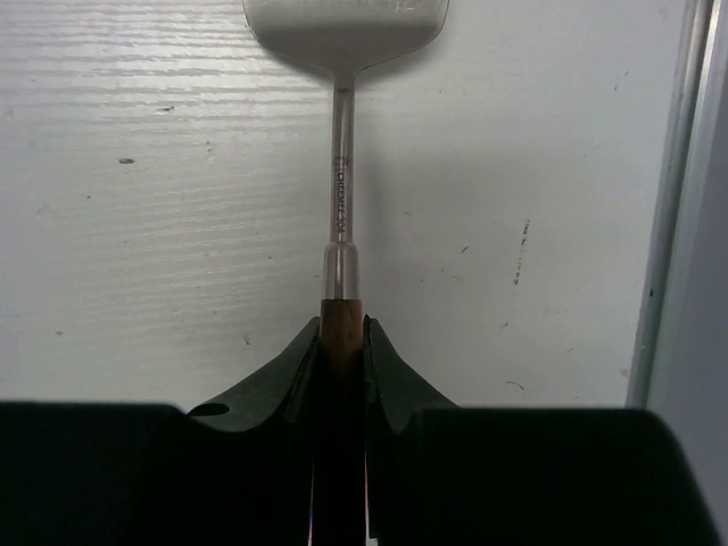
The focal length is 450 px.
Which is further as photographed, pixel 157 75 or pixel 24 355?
pixel 24 355

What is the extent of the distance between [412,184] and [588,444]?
0.133m

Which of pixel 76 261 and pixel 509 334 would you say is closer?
pixel 76 261

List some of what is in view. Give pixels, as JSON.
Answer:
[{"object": "metal spatula", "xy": [339, 182]}]

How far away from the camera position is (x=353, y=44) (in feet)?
0.423

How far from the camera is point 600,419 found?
0.034 meters

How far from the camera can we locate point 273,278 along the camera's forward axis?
0.162 meters

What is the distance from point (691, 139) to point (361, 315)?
0.152 metres

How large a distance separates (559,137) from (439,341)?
0.289 ft

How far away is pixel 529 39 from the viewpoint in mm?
148

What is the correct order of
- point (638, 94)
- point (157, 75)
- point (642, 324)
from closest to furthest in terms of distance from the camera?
point (157, 75) → point (638, 94) → point (642, 324)

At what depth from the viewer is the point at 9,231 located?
0.477 ft

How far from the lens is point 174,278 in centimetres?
15.7

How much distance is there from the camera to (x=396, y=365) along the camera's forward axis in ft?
0.337

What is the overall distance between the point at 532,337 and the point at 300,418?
13.1 cm

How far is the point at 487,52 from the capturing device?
147mm

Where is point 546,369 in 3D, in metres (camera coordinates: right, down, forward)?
(0.078, 0.038, 0.189)

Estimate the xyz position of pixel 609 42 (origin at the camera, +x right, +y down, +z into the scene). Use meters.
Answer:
(0.084, -0.082, 0.151)
